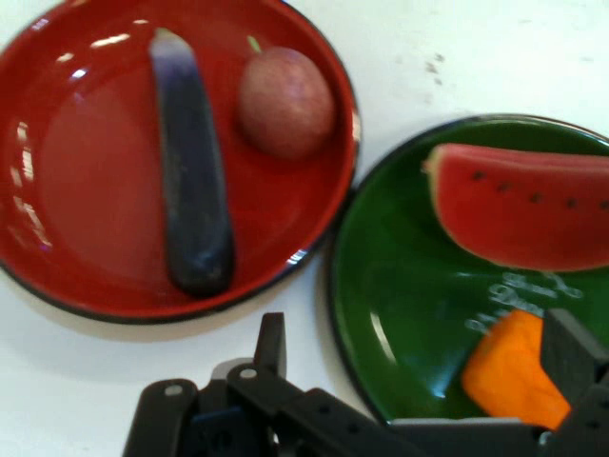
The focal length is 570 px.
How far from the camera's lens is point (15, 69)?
14.90 inches

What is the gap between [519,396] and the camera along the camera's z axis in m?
0.275

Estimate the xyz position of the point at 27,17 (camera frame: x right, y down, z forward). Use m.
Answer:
(-0.207, -0.157, 0.432)

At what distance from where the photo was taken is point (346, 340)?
0.306m

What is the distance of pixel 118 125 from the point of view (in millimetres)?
392

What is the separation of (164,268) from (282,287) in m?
0.072

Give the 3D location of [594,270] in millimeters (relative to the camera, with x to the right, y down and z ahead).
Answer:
(171, 26, 345)

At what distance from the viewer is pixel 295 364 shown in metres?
0.331

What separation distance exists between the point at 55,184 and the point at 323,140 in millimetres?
175

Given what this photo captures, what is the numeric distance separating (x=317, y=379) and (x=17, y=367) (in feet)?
0.564

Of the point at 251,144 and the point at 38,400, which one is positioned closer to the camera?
the point at 38,400

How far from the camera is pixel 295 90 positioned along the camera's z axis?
334mm

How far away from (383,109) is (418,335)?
0.516 feet

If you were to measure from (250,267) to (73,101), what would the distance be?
17.4cm

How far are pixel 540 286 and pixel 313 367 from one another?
14.3 centimetres

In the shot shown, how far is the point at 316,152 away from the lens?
0.363 metres

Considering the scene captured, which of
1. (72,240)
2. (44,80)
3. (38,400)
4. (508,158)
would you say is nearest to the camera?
(508,158)

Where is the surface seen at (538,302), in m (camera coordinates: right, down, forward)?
(0.136, 0.044, 0.339)

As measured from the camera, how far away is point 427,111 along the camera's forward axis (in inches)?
15.52

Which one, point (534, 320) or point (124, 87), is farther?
point (124, 87)

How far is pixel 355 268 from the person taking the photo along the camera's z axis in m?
0.337

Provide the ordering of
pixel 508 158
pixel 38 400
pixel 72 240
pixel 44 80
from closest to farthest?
pixel 508 158, pixel 38 400, pixel 72 240, pixel 44 80

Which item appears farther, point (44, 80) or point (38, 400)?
point (44, 80)
